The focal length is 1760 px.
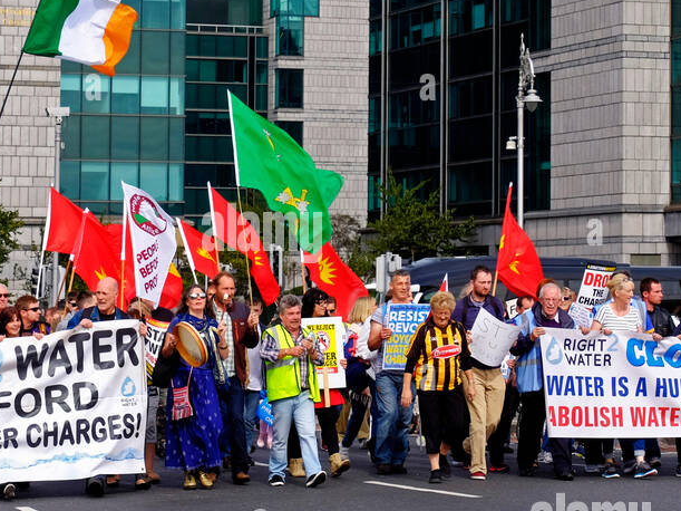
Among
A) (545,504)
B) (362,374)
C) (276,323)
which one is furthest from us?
(362,374)

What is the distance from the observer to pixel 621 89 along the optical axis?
58700mm

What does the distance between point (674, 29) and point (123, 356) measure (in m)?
44.8

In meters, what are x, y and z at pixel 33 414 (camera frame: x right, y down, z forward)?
(-2.79, 1.44, 15.87)

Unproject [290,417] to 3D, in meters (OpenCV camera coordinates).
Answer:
(-0.48, 1.57, 16.97)

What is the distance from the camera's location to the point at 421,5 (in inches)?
2935

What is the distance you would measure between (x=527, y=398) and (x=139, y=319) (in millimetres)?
4034

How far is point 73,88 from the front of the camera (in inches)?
3056

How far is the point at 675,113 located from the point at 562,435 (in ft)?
139

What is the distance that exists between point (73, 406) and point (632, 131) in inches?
1754

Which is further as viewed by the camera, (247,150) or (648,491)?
(247,150)

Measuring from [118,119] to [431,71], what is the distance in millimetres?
14183

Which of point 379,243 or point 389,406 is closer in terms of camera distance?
point 389,406

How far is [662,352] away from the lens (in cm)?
1821

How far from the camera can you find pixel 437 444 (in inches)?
681

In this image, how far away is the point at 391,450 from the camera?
1810 cm

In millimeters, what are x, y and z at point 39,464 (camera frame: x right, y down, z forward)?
(-2728, 1895, 15817)

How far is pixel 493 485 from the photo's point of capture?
54.5 ft

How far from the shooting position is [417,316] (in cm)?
1812

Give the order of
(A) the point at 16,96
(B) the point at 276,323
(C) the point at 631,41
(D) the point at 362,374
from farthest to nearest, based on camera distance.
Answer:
(A) the point at 16,96 > (C) the point at 631,41 > (D) the point at 362,374 > (B) the point at 276,323

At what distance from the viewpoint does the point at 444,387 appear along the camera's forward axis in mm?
17528

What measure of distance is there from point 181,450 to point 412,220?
49.3 metres

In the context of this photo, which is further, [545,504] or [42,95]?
[42,95]
